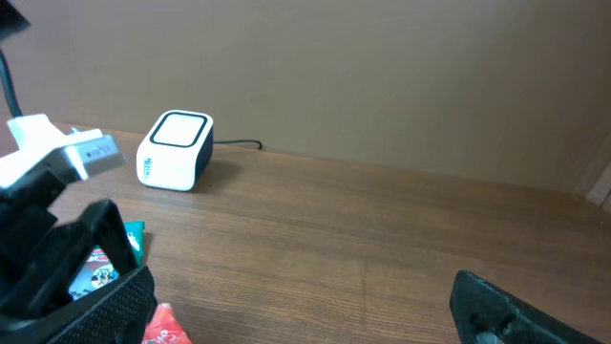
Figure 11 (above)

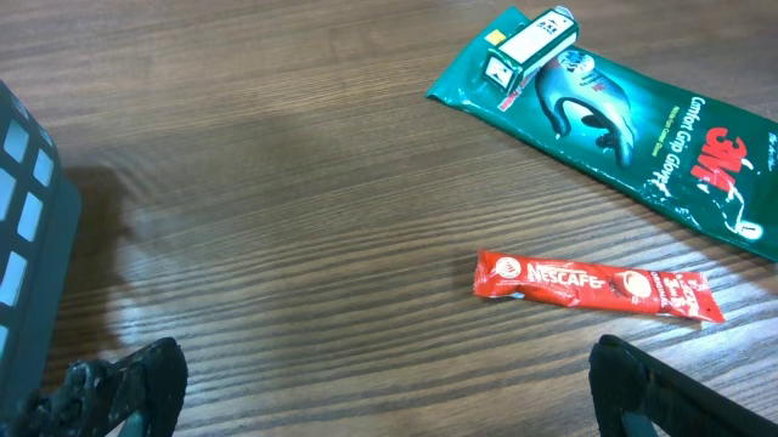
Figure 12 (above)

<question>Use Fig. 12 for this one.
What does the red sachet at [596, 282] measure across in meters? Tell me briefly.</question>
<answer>Maybe 0.029 m.</answer>
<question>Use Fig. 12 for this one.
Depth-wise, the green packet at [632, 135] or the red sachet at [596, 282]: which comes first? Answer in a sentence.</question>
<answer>The red sachet is closest.</answer>
